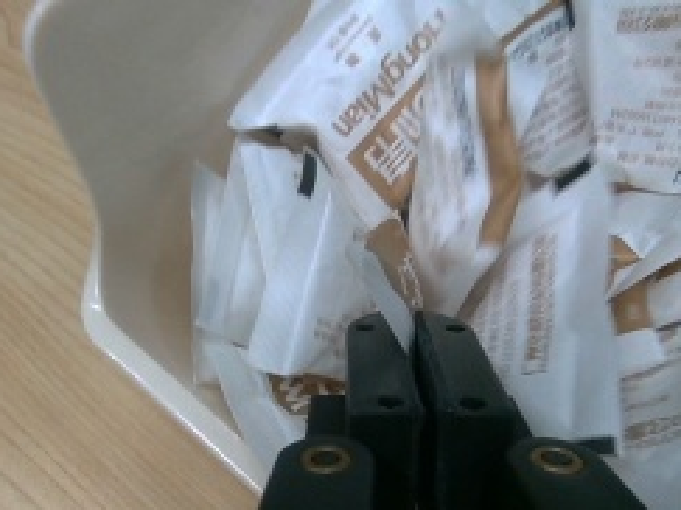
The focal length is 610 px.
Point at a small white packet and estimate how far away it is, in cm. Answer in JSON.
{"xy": [539, 318], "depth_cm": 10.4}
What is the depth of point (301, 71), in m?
0.137
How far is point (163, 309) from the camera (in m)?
0.145
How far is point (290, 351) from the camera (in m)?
0.129
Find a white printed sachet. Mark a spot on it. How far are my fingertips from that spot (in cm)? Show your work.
Where the fingertips would meet: at (391, 371), depth ≈ 11.2 cm
White printed sachet: at (318, 295), depth ≈ 13.1 cm
Forward = object depth - fingertip depth = 13.1 - 11.2 = 1.9 cm
Right of the fingertips ≈ -1.4 cm
Down from the fingertips ≈ -1.5 cm
Straight-line distance = sqrt(forward^2 + right^2 + down^2) = sqrt(1.9^2 + (-1.4)^2 + (-1.5)^2) = 2.8 cm
